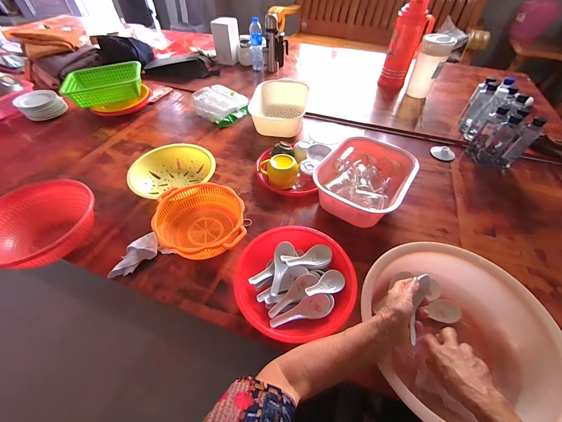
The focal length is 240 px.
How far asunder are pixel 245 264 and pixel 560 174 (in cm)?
109.5

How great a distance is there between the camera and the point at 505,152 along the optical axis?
0.848 metres

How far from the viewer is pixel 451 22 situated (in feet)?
6.225

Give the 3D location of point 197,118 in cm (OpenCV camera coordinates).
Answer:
(-36.4, -40.2, 105.6)

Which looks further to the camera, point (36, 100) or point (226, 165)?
point (36, 100)

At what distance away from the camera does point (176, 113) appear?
1.079 metres

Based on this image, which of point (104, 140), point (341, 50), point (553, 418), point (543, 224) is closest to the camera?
point (553, 418)

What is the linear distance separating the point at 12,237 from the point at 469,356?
1.033m

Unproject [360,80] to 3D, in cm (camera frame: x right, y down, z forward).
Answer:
(64.8, -106.6, 197.2)

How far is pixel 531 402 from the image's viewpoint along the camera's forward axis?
40.1 centimetres

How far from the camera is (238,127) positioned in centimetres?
100.2

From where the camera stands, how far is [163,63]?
132.7cm

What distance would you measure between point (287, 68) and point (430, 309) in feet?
4.594

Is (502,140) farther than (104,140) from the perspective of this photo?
No

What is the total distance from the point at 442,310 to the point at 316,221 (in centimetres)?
35.7

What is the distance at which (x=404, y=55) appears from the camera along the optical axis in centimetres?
111.2

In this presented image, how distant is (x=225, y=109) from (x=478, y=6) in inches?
91.24

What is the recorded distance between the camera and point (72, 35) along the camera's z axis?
47.29 inches

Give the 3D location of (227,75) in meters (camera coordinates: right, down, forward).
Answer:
(-0.304, -0.773, 1.386)

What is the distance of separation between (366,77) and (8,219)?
2.222m

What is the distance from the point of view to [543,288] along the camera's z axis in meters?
0.571

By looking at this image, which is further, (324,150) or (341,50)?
(341,50)

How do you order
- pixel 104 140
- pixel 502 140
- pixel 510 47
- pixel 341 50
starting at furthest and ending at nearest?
pixel 341 50
pixel 510 47
pixel 104 140
pixel 502 140
